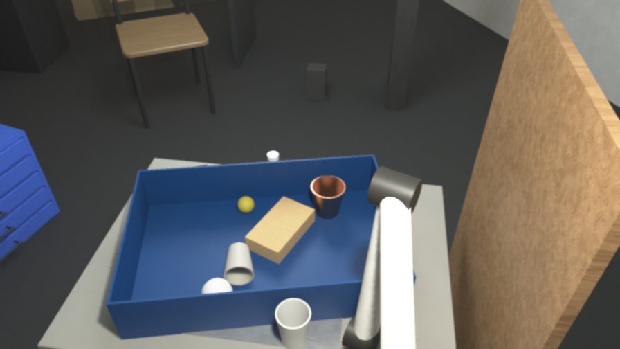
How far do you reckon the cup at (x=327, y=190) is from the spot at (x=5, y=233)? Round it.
Around 1.4 m.
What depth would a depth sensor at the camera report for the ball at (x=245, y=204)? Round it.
Around 1.3 m.
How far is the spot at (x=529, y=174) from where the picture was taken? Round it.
Around 0.9 m.
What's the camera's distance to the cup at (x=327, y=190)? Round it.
Around 1.3 m.
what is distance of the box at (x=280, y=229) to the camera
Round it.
Around 1.2 m.
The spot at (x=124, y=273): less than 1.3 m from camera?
Yep.
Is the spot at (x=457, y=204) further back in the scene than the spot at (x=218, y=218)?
Yep.
